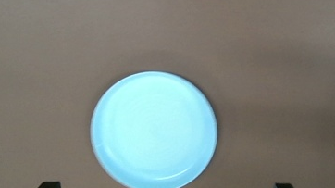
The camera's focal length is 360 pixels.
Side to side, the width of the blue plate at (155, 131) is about 19 centimeters.
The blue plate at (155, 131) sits 55 centimeters from the camera.
